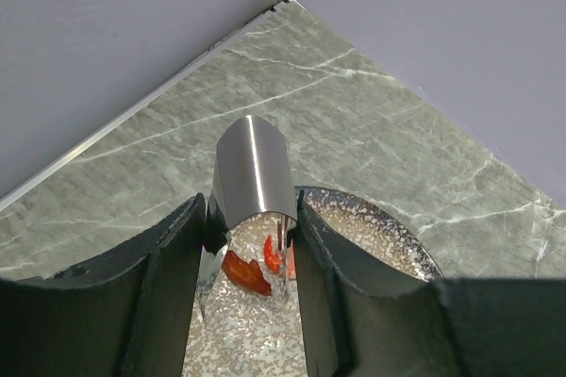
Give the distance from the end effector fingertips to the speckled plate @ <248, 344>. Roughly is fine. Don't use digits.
Twenty-two centimetres.
